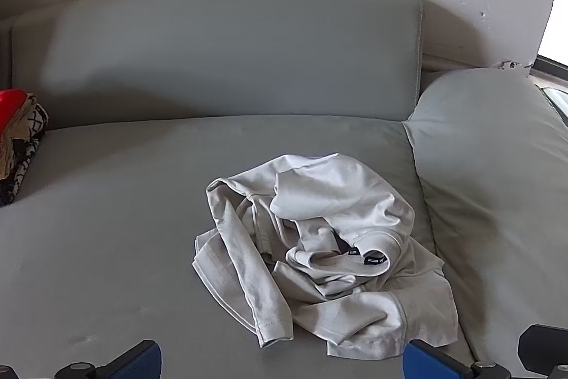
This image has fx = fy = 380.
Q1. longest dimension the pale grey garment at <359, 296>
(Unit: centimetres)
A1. 28.3 centimeters

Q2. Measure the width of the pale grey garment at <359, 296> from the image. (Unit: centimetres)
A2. 19.6 centimeters

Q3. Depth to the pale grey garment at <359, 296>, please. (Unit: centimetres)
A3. 38.7 centimeters

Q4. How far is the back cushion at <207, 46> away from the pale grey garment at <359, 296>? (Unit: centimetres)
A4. 49.8 centimeters

